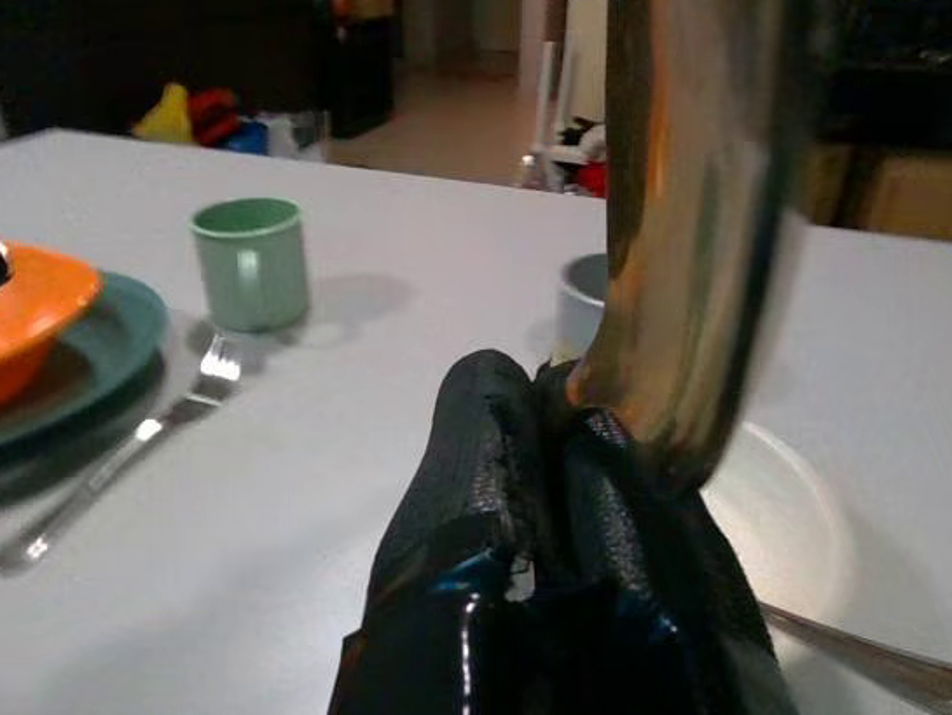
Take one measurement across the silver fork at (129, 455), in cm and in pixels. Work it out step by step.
Actual span ≈ 19.2 cm
Endpoints: (5, 576), (239, 350)
Span in pixels = sqrt((239 - 5)^2 + (576 - 350)^2) = 325 px
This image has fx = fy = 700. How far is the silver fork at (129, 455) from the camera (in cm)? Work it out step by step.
Depth = focal length * actual span / span in pixels = 700 * 19.2 / 325 = 41.4 cm
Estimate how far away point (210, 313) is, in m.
0.515
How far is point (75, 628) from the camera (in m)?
0.292
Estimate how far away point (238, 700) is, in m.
0.265
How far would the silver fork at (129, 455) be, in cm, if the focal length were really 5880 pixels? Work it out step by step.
Depth = focal length * actual span / span in pixels = 5880 * 19.2 / 325 = 347.4 cm
